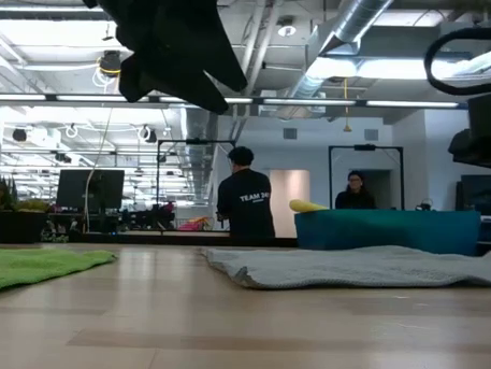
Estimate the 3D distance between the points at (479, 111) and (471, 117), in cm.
0.9
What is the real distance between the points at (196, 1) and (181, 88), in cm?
6.7
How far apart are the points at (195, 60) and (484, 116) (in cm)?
21.0
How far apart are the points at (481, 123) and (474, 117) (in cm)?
0.7
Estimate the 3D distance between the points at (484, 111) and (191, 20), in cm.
21.7
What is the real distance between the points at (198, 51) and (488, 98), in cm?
20.4
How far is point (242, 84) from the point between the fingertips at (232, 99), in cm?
2.1
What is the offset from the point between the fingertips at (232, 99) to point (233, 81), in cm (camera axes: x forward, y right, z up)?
-2.3, -0.1, 0.7
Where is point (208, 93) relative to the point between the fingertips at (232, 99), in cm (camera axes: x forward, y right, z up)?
1.6, -1.8, 1.0
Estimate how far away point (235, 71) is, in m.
0.257
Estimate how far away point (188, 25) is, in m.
0.247
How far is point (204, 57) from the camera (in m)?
0.246
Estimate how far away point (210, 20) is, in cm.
25.1
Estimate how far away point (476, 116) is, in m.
0.256
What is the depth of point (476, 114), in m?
0.255
